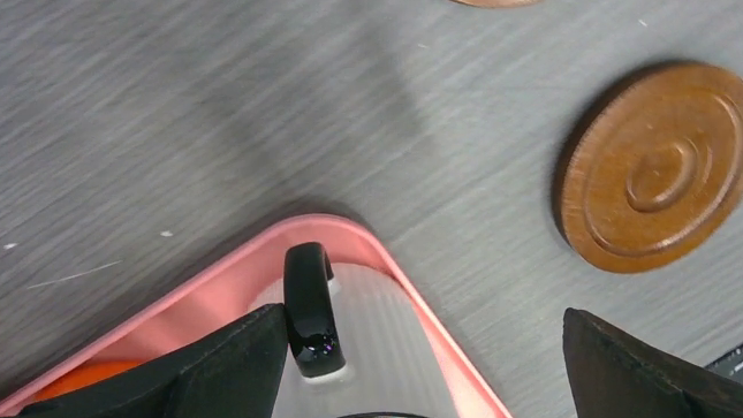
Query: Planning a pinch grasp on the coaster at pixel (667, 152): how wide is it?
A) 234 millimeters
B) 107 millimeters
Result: B)
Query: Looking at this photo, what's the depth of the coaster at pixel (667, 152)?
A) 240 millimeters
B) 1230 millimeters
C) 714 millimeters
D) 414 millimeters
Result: A)
